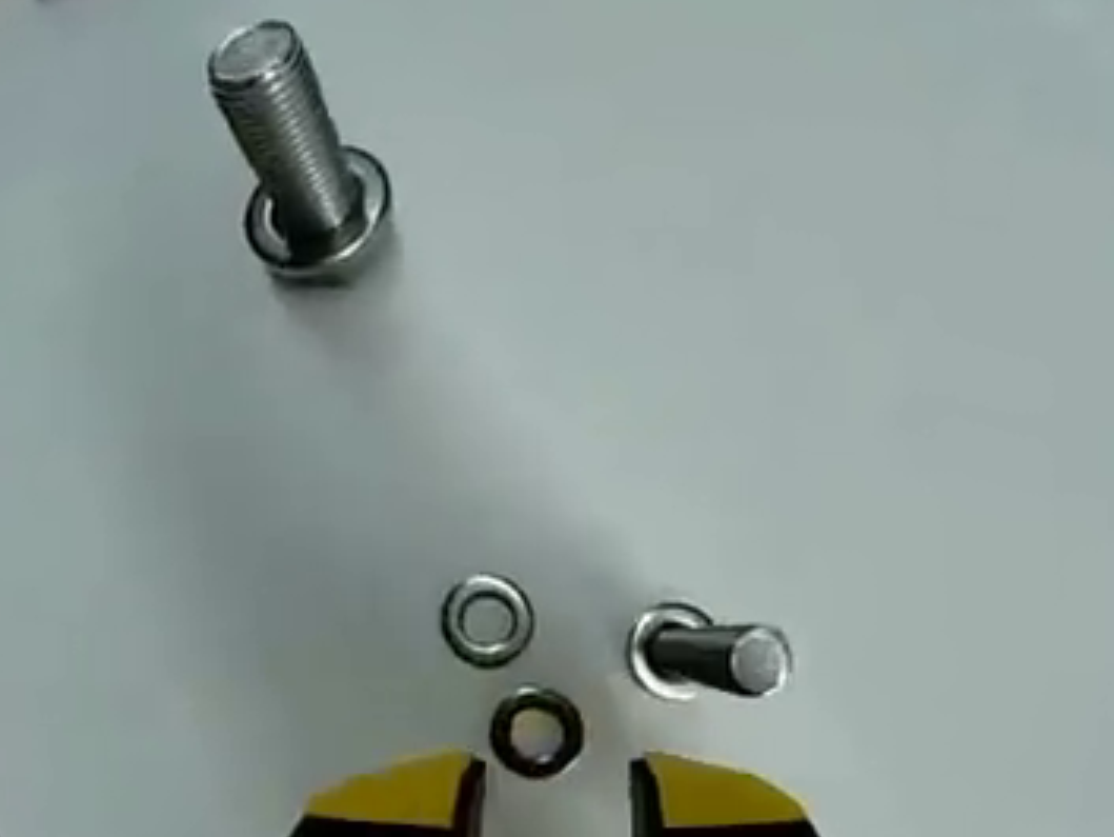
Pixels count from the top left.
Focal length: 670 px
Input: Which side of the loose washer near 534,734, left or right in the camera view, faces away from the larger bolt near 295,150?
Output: right
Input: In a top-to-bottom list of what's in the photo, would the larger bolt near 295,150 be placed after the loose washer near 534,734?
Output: no
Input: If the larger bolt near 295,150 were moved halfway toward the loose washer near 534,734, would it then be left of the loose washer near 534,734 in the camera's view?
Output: yes
